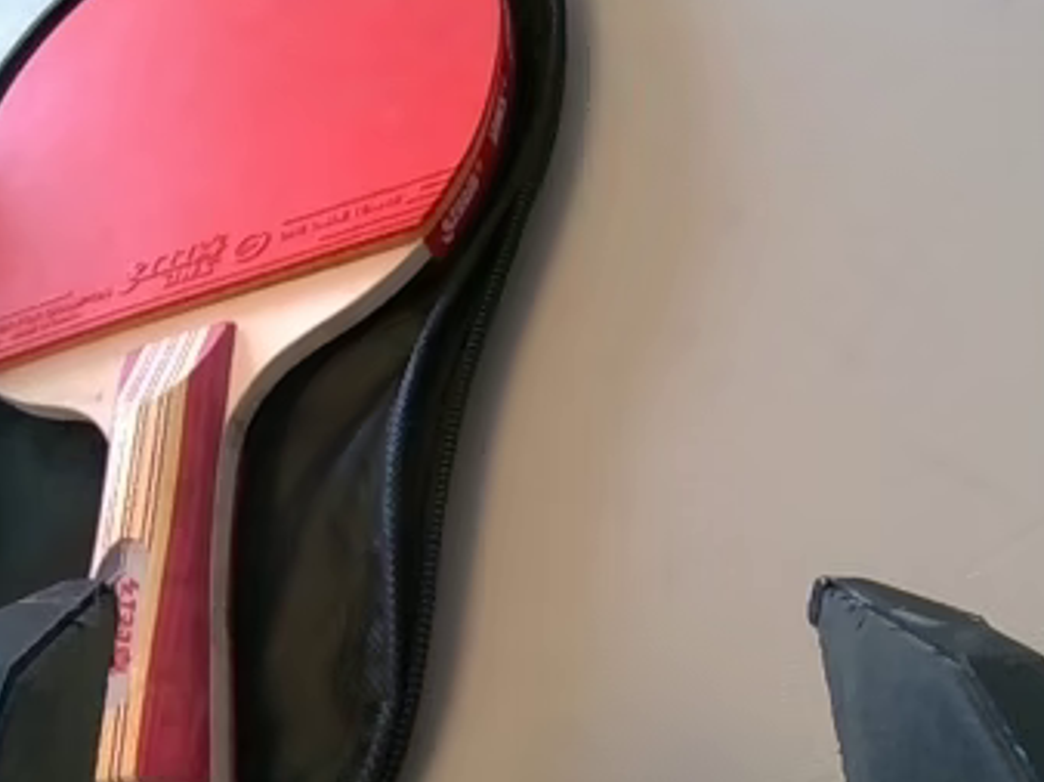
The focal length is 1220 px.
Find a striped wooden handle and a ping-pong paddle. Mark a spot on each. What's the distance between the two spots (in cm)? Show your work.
Striped wooden handle: pixel (162, 768), depth ≈ 18.8 cm
Ping-pong paddle: pixel (251, 134), depth ≈ 27.0 cm
Offset across the image ≈ 12.6 cm
Depth offset = 27.0 - 18.8 = 8.2 cm
Straight-line distance = √(offset across the image² + depth offset²) = √(12.6² + 8.2²) = 15.0 cm
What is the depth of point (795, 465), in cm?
18.6
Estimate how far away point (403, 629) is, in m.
0.20
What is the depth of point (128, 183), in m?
0.28
